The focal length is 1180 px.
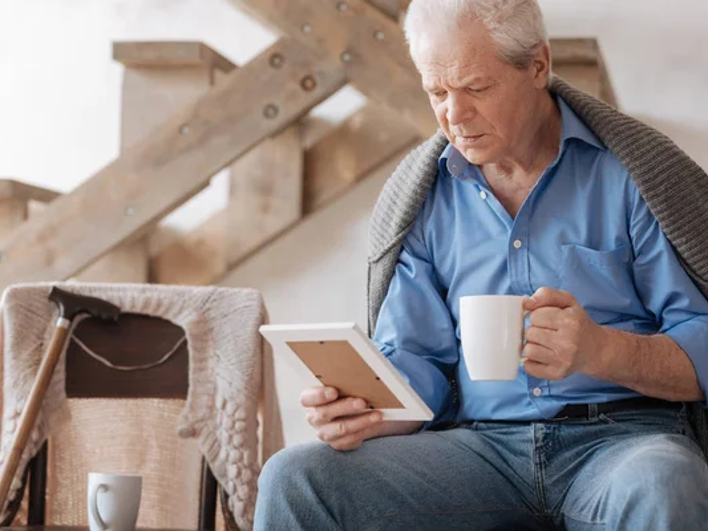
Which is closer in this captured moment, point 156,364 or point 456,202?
point 456,202

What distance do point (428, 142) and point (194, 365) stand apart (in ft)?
2.28

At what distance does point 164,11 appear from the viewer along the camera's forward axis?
3.47 m

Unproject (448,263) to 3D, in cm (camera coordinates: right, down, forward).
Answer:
(14, 0, 175)

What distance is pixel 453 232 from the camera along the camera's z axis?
69.3 inches

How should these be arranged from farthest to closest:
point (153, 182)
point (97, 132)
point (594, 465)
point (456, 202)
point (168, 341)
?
1. point (97, 132)
2. point (153, 182)
3. point (168, 341)
4. point (456, 202)
5. point (594, 465)

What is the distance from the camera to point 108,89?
11.4 feet

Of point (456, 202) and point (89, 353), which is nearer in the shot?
point (456, 202)

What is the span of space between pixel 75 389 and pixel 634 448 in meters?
1.24

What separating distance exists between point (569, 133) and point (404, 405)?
1.65 feet

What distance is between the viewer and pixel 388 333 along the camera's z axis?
1.71 m

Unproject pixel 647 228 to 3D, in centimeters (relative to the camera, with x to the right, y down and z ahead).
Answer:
(40, -5, 162)

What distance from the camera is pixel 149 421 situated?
2.34 meters

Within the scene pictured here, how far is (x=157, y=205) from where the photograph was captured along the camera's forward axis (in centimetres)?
294

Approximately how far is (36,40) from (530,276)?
7.63 feet

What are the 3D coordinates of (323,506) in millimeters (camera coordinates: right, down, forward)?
(-37, 295, 1450)

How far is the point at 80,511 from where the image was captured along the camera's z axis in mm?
2293

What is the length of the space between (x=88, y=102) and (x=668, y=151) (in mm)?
2235

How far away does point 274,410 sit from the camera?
2.30 meters

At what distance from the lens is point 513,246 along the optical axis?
1.67 meters

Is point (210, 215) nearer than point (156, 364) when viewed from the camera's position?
No

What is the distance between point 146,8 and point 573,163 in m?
2.09

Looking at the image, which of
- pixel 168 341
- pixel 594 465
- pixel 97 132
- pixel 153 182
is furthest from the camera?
pixel 97 132
